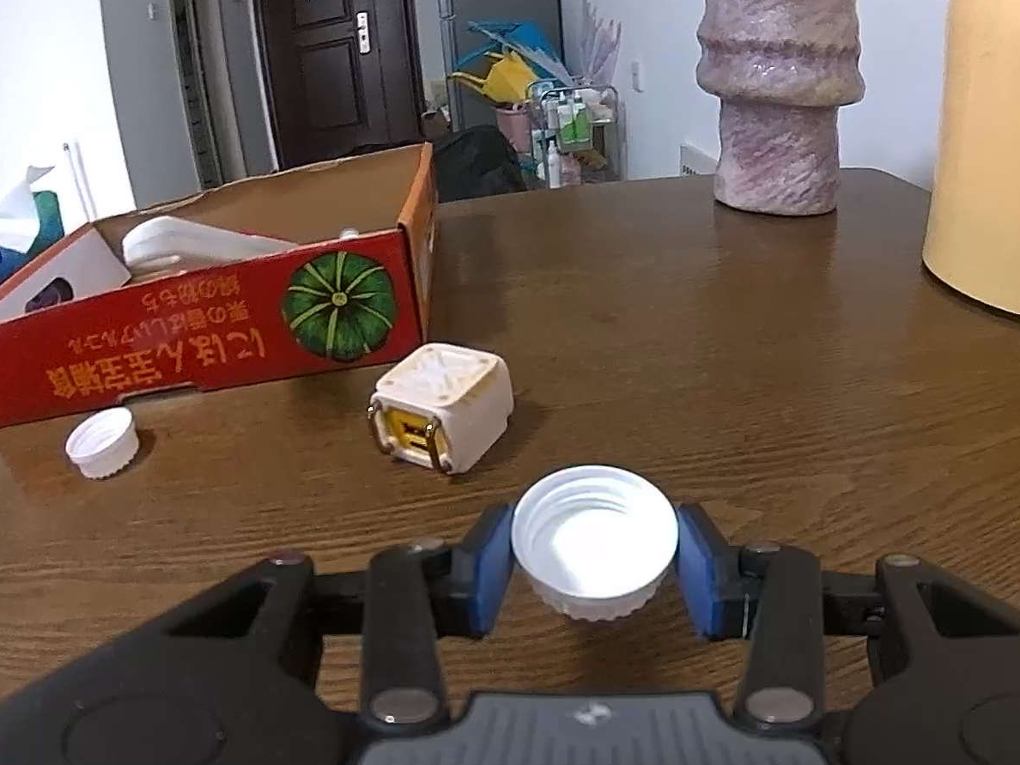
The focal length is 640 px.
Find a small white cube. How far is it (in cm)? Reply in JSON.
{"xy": [442, 408], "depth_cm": 22.6}
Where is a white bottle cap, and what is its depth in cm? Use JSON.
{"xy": [594, 532], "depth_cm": 12.7}
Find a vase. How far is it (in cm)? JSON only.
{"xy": [780, 21], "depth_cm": 40.0}
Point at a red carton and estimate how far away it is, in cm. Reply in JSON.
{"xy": [336, 303], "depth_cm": 29.4}
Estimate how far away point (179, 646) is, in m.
0.057
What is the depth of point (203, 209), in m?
0.454
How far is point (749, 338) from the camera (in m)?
0.322
